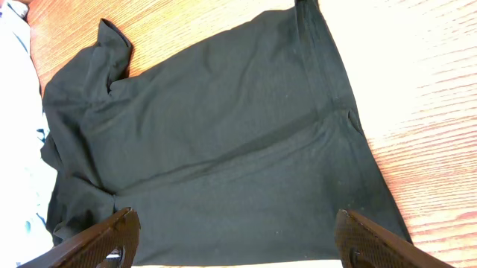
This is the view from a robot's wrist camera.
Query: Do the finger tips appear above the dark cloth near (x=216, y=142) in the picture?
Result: no
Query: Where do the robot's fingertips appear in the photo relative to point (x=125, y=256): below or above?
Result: above
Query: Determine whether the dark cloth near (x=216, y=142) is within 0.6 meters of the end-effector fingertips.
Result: yes
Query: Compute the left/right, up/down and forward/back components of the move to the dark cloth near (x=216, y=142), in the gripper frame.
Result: 0.030 meters to the left, 0.087 meters down, 0.242 meters forward
